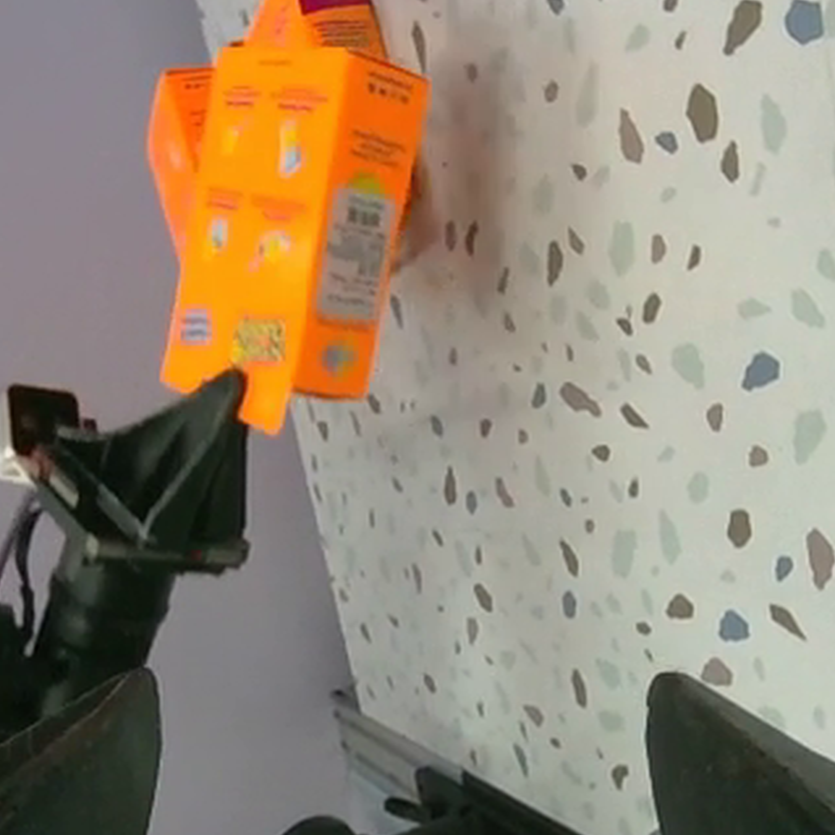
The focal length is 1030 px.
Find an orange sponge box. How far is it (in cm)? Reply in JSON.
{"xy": [312, 142], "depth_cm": 41.5}
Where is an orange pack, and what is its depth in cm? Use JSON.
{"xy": [184, 90], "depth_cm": 61.5}
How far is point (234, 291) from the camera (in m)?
0.453
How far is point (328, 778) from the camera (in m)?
0.945
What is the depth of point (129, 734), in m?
0.130
